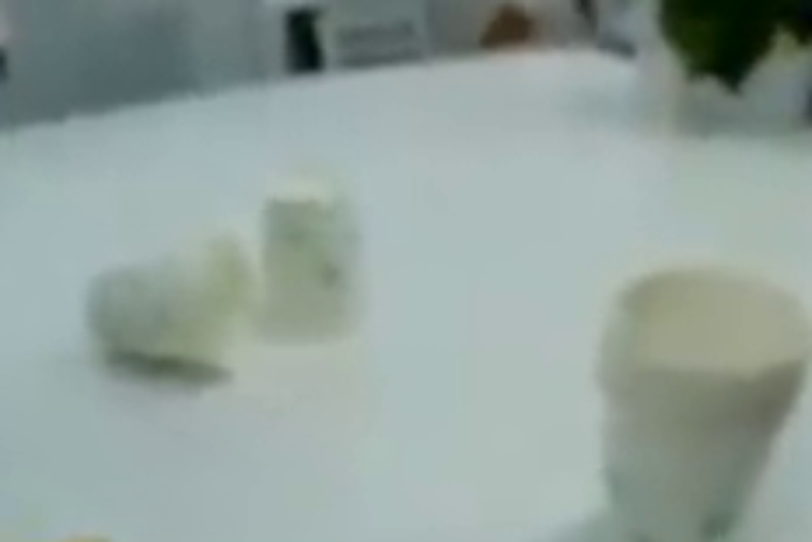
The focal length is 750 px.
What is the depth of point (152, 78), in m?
1.07
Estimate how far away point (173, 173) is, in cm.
72.0
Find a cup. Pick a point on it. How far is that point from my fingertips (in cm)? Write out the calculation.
Where the fingertips would meet: at (501, 524), depth ≈ 12.4 cm
Cup: at (670, 375), depth ≈ 22.0 cm
Forward = object depth - fingertip depth = 22.0 - 12.4 = 9.6 cm
Right of the fingertips ≈ 4.9 cm
Down from the fingertips ≈ -0.8 cm
Straight-line distance = √(forward² + right² + down²) = √(9.6² + 4.9² + (-0.8)²) = 10.8 cm
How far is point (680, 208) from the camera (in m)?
0.65
